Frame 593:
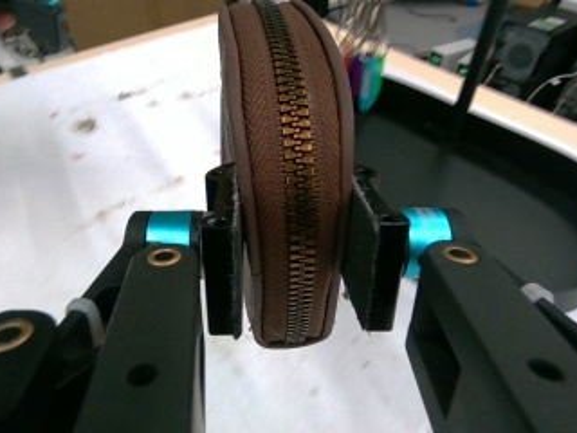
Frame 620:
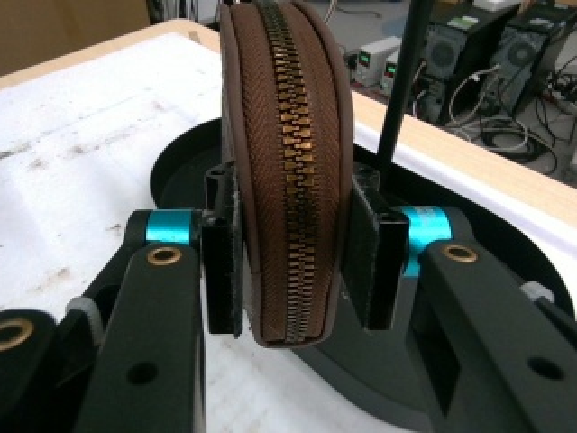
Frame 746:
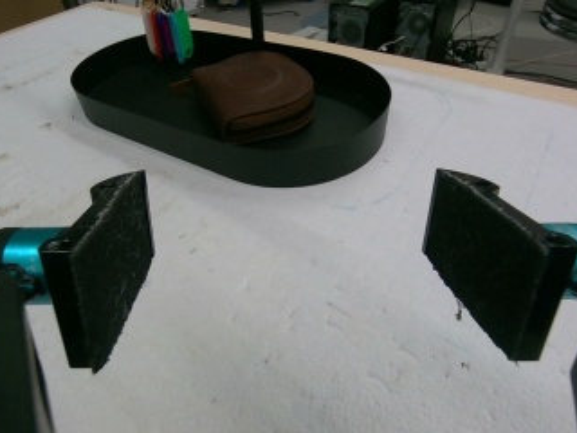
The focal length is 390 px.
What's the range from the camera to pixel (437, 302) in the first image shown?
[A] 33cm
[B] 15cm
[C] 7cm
C
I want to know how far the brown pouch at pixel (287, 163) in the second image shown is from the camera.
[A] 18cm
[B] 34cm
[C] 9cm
C
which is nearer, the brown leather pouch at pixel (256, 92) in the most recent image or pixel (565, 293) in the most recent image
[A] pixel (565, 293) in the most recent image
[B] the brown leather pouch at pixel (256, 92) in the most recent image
A
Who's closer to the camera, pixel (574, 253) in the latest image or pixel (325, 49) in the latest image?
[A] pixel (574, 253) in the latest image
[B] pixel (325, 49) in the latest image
A
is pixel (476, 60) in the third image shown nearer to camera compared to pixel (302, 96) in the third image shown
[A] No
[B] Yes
A
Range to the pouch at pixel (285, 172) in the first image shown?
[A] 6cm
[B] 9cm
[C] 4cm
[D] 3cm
B
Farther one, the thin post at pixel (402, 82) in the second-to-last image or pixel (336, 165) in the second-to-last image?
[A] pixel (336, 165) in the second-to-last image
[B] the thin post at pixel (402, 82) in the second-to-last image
B
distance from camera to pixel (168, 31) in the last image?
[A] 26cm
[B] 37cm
B
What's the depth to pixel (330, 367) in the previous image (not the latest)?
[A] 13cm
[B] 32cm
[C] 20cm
C
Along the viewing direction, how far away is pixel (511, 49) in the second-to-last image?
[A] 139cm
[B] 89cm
A
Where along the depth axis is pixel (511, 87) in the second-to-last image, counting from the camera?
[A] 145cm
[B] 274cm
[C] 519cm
A
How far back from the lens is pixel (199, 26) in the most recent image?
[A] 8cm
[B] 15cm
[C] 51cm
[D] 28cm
C
